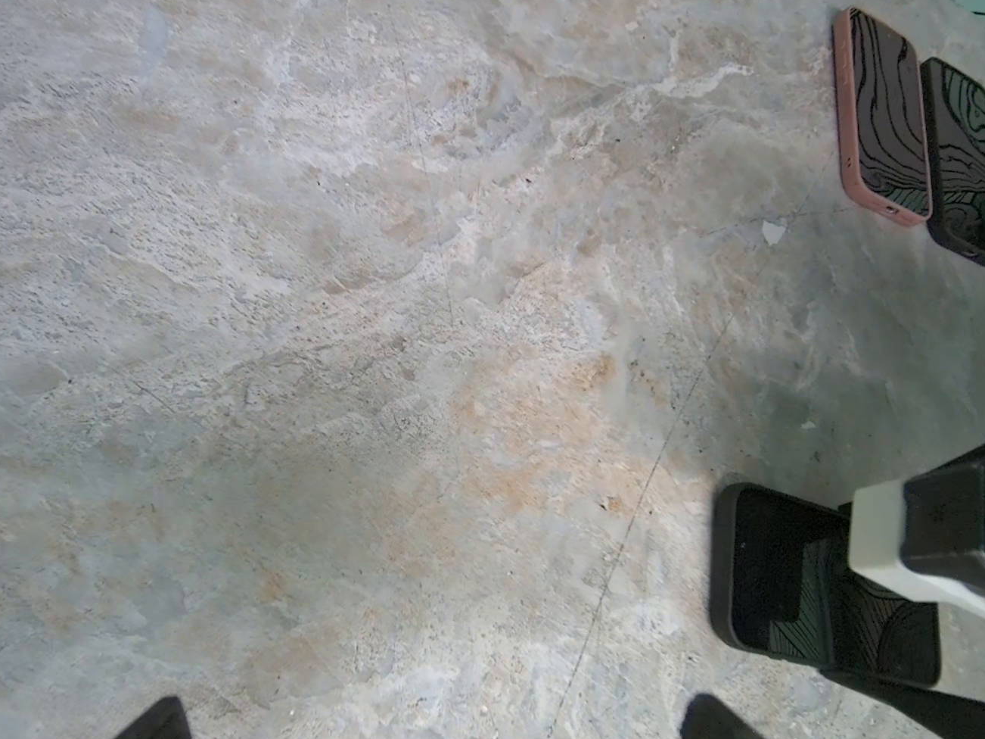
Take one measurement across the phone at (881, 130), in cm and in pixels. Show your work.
Actual size: about 14.9 cm
Opposite edges: (872, 17), (889, 218)
Size in the image = sqrt((889 - 872)^2 + (218 - 17)^2) = 202 px
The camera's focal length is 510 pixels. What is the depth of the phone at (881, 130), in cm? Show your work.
Distance from the camera = focal length * actual size / size in the image = 510 * 14.9 / 202 = 37.6 cm
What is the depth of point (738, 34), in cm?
33.7
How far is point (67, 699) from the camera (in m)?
0.16
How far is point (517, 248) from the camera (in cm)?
24.8
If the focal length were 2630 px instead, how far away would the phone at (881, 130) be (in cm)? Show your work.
Distance from the camera = focal length * actual size / size in the image = 2630 * 14.9 / 202 = 194.0 cm
